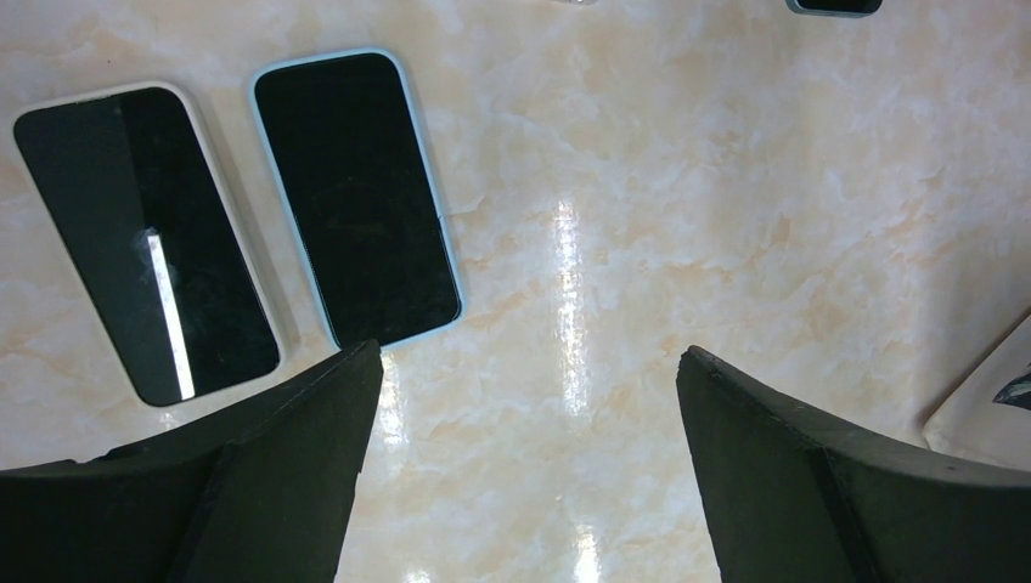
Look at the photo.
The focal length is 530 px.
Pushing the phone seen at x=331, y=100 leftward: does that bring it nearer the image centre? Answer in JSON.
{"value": "no"}

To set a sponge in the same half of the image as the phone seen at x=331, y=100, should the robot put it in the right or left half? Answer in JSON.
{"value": "left"}

